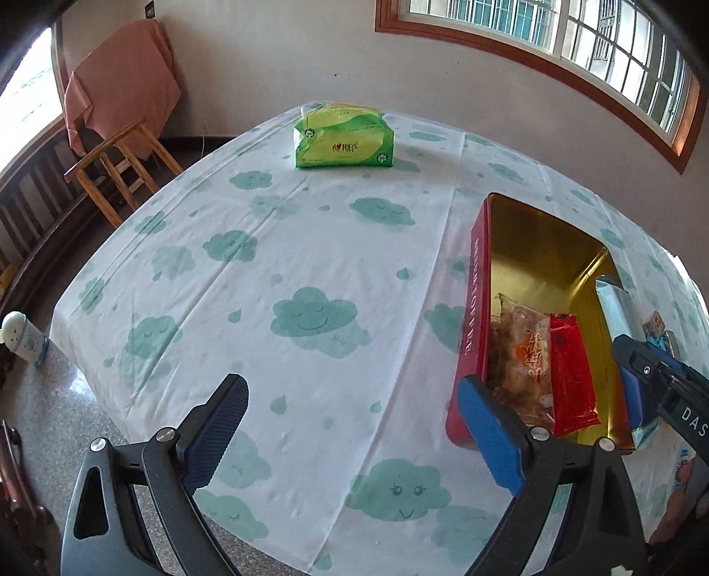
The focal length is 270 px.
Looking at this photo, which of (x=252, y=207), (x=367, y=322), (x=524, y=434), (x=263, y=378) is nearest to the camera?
(x=524, y=434)

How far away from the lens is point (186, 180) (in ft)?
1.103

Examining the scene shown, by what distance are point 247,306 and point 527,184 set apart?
0.450 m

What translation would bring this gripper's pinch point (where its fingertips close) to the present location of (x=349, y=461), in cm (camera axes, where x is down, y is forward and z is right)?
(6.7, 2.2, -0.2)

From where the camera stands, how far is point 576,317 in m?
0.203

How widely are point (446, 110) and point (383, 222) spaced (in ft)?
3.420

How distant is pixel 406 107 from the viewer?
0.976 m

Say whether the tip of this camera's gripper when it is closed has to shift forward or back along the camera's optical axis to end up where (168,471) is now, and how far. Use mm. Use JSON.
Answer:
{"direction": "back", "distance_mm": 80}

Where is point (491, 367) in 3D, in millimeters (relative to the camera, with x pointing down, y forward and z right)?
(46, 171, 98)

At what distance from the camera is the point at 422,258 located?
0.249 meters

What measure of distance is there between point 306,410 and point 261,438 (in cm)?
3.8

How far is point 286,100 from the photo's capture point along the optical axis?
115.5 centimetres

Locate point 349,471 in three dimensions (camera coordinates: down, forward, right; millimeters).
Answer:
(107, 149, -2)

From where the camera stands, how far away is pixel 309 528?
125mm

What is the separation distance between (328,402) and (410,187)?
270 millimetres

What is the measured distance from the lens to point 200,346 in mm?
193

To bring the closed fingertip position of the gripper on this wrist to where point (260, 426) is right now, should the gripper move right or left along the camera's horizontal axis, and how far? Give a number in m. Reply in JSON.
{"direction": "left", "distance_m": 0.062}

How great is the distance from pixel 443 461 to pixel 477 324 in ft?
0.312

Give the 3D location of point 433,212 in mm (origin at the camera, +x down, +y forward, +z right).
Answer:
(-100, 289, 91)

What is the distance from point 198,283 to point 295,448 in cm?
17.1

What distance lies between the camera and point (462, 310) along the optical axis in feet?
0.715

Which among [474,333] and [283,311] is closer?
[474,333]

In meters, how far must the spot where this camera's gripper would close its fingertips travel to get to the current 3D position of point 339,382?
0.058

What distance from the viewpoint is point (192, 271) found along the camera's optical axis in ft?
0.774

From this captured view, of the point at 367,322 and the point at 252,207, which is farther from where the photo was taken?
the point at 252,207

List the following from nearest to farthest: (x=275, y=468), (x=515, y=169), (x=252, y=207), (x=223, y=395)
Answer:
(x=223, y=395), (x=275, y=468), (x=252, y=207), (x=515, y=169)

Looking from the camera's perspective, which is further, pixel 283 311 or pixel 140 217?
pixel 140 217
